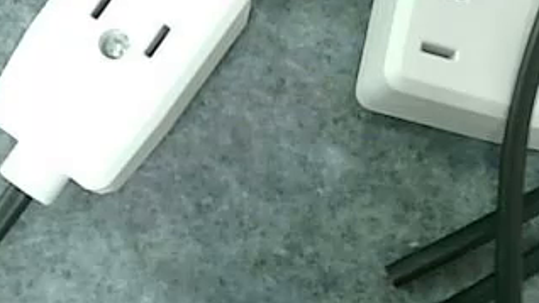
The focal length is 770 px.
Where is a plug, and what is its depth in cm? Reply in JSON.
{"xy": [148, 9], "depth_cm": 11.9}
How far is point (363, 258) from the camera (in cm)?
13.7
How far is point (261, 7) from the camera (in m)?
0.13
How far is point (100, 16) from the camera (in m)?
0.12
